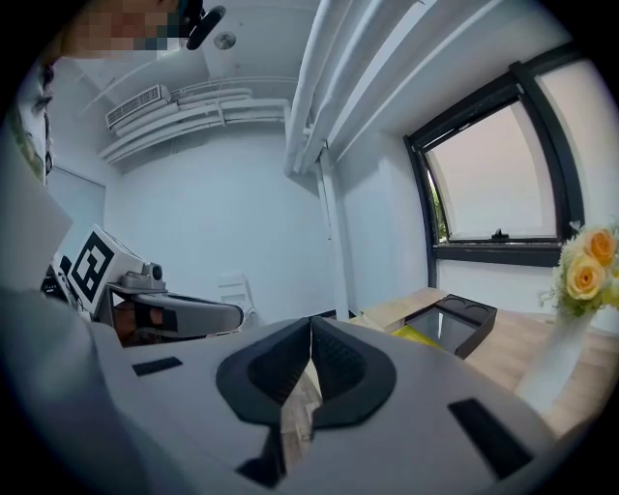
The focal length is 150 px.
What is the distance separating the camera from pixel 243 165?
5.375ft

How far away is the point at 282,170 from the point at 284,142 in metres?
0.451

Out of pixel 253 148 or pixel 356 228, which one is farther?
pixel 253 148

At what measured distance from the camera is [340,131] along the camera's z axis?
1108mm

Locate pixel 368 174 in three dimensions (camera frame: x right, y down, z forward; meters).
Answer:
(0.468, -0.585, 1.073)

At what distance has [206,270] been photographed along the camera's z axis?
153.5 cm

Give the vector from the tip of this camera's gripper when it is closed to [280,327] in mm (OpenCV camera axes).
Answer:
(-13, 1, -16)

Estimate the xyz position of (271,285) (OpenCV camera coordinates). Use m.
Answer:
(-0.486, 0.477, 1.723)

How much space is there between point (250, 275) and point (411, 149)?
78.98 inches

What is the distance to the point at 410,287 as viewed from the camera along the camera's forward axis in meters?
0.881

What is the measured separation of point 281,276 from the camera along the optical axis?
1755 millimetres

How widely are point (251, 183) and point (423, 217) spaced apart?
182.4 cm

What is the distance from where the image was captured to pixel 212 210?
155.4cm

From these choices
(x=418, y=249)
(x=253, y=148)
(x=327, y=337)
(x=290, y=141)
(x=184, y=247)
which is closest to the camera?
(x=327, y=337)

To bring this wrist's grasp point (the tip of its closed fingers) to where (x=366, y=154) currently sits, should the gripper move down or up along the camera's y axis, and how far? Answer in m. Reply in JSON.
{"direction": "up", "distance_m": 0.807}

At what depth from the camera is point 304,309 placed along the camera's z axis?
1827mm

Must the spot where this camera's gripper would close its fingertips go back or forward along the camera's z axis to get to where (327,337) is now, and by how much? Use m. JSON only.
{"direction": "back", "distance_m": 0.023}

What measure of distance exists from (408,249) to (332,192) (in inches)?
35.77

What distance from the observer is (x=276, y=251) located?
1738 millimetres

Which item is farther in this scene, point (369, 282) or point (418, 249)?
point (369, 282)

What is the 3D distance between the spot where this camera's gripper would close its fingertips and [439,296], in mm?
826

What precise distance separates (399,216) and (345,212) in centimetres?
76.2

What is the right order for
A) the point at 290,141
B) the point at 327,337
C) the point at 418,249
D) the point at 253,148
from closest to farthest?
the point at 327,337
the point at 418,249
the point at 290,141
the point at 253,148

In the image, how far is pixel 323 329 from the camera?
0.089 metres

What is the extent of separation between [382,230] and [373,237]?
0.130 meters

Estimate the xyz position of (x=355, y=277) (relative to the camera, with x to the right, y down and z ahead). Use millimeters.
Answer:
(501, 354, 1600)

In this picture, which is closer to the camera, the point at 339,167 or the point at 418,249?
the point at 418,249
